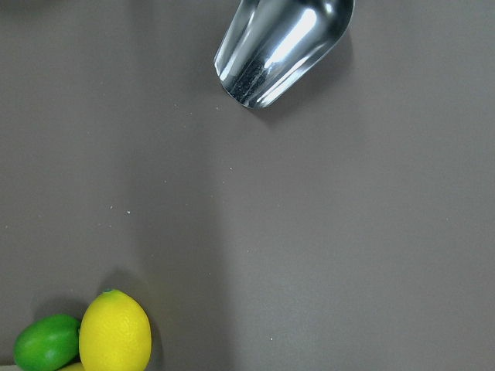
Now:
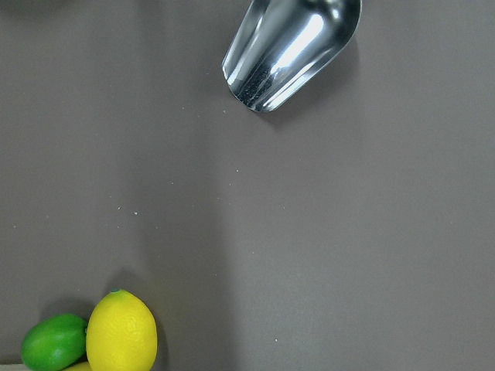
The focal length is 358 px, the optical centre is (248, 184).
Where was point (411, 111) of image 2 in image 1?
[406, 107]
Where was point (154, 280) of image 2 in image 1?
[148, 279]
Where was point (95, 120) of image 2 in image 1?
[86, 118]
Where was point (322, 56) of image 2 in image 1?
[316, 50]
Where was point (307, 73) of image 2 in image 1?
[301, 69]
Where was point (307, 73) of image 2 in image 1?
[300, 68]
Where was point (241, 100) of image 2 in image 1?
[234, 97]
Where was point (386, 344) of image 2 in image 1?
[382, 342]
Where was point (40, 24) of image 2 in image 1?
[29, 20]
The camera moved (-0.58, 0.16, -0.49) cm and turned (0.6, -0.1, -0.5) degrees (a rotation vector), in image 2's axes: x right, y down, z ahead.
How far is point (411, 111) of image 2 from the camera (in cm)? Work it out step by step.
In image 1: (406, 107)
Lens distortion: small
Corrected for the turn = (406, 107) rotated by (-0.6, 0.1, 0.5) degrees = (407, 112)
Shift in x = 407 - 411 = -4 px, too small to triangulate
Estimated depth ≈ 36.2 cm
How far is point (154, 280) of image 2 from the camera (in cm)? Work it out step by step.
In image 1: (148, 279)
Lens distortion: small
Corrected for the turn = (148, 279) rotated by (-0.6, 0.1, 0.5) degrees = (148, 282)
Shift in x = 148 - 154 = -6 px, too small to triangulate
Estimated depth ≈ 38.8 cm
